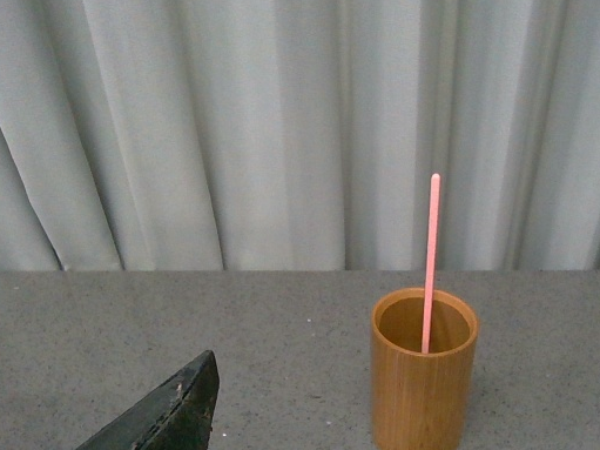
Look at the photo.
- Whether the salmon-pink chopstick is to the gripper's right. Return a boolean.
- true
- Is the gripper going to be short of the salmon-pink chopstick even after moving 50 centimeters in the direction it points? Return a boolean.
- false
